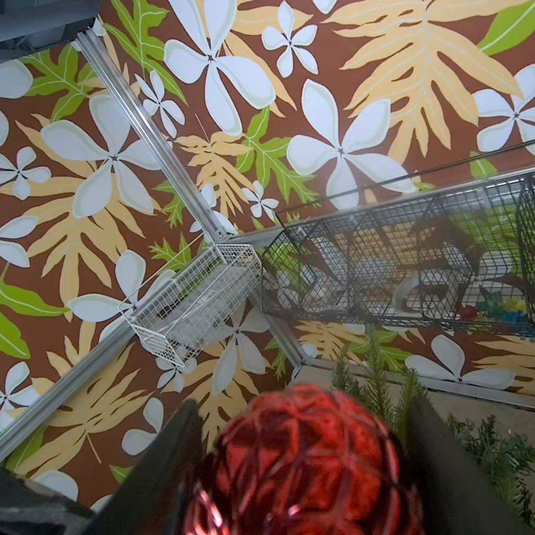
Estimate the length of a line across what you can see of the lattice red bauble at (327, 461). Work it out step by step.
Actual size ≈ 4.3 cm
Endpoints: (204, 461), (401, 461)
Size in the image = 401 - 204 = 197 px
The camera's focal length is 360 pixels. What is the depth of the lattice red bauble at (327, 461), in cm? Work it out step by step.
Distance from the camera = focal length × actual size / size in the image = 360 × 4.3 / 197 = 7.9 cm
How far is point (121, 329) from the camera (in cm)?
74.4
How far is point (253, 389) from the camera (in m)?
0.97
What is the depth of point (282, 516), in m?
0.07
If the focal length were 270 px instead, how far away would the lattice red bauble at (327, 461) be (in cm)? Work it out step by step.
Distance from the camera = focal length × actual size / size in the image = 270 × 4.3 / 197 = 5.9 cm
